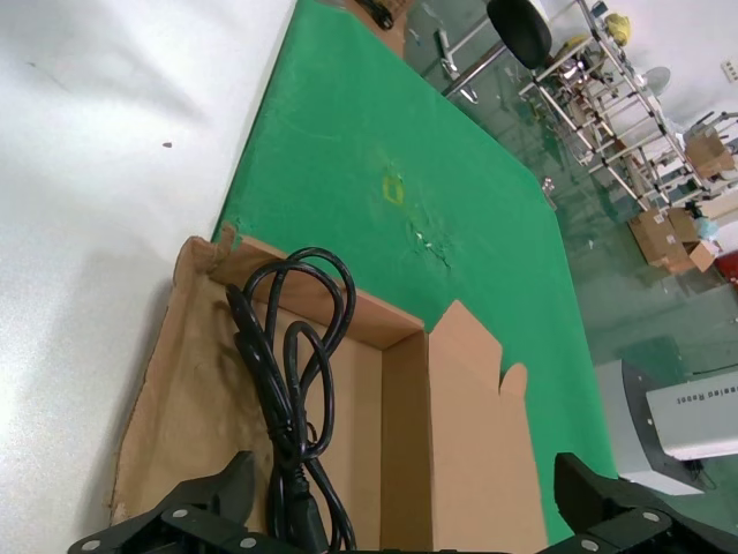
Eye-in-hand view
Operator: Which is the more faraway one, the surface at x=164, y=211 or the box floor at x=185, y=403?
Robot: Probably the surface at x=164, y=211.
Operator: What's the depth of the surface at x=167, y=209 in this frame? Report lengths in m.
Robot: 0.337 metres, roughly.
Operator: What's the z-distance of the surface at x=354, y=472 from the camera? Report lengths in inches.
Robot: Maybe 13.5 inches.
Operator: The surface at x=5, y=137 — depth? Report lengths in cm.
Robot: That's 28.3 centimetres.
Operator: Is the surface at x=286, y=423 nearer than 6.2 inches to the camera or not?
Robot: Nope.
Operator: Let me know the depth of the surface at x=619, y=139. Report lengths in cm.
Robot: The depth is 439.3 centimetres.
